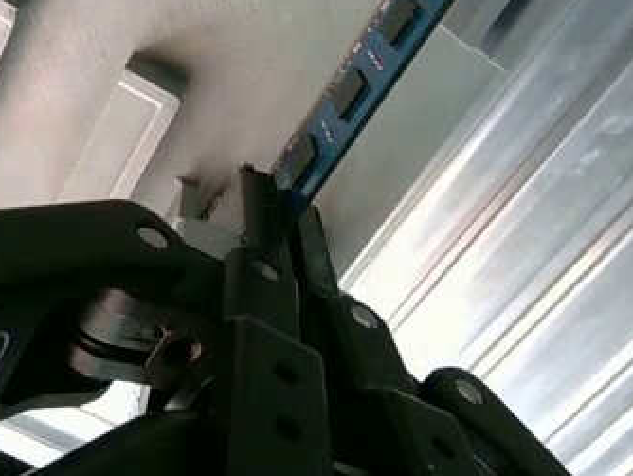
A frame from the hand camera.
3D dist the spot at pixel <158, 334> to the spot at pixel <108, 475>:
4.2cm
distance from camera to the spot at pixel <374, 467>:
9.7cm
nearest pick (the spot at pixel <478, 198>, the spot at pixel <135, 173>):
the spot at pixel <135, 173>
the spot at pixel <108, 475> camera distance:
7.4cm
